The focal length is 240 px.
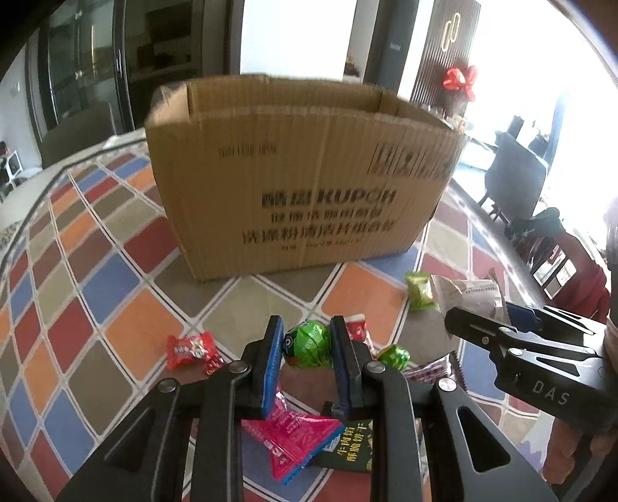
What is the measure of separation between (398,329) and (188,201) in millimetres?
200

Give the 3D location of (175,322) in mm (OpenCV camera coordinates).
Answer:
(-114, 52, 181)

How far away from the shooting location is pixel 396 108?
8.55 inches

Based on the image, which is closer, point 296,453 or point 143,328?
point 296,453

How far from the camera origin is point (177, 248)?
23.0 centimetres

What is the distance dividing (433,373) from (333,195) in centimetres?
16.9

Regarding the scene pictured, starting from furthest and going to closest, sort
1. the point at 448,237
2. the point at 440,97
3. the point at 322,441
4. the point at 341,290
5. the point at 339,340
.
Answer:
the point at 440,97 > the point at 448,237 > the point at 341,290 > the point at 322,441 > the point at 339,340

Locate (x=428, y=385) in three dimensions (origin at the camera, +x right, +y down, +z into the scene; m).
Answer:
(0.044, 0.044, 0.068)

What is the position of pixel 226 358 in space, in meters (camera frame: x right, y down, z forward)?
(-0.063, 0.075, 0.170)

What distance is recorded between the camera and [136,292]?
0.192 metres

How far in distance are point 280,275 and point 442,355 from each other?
6.88 inches

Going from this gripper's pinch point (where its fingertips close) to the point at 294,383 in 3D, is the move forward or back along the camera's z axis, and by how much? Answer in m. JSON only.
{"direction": "forward", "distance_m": 0.034}

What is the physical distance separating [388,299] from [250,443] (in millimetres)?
177

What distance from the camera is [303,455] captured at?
0.366 feet

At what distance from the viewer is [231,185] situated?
0.133 meters

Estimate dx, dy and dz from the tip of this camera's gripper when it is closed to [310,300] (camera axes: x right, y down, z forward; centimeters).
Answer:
(0.4, -0.1, 8.1)

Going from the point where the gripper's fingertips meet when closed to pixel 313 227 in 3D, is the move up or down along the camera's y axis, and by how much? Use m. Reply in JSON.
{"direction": "up", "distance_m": 0.062}

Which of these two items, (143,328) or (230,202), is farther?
(143,328)

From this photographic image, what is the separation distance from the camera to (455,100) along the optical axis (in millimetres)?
1756

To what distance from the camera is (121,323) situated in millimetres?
169

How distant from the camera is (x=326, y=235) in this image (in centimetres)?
19.6

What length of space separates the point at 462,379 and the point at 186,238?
26.3cm

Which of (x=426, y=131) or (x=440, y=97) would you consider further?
(x=440, y=97)

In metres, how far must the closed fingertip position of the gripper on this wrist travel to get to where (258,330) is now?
0.073

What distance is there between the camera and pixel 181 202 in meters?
0.132

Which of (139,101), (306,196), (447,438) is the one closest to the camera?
(447,438)

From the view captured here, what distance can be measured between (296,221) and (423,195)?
0.369 feet
